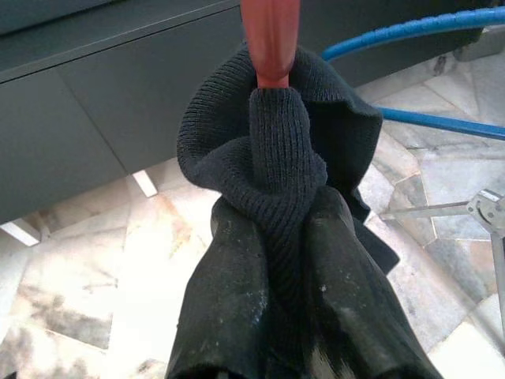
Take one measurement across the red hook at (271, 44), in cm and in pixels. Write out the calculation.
Physical span ≈ 1.0 cm
Edges: (248, 44), (297, 44)
Span in the image = 297 - 248 = 49 px
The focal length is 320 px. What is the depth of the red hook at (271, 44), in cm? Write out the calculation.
Distance = focal length * physical span / span in the image = 320 * 1.0 / 49 = 6.5 cm
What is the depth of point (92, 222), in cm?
96.5
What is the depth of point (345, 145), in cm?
10.3
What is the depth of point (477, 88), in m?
1.092
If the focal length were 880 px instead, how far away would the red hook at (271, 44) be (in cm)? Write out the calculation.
Distance = focal length * physical span / span in the image = 880 * 1.0 / 49 = 18.0 cm
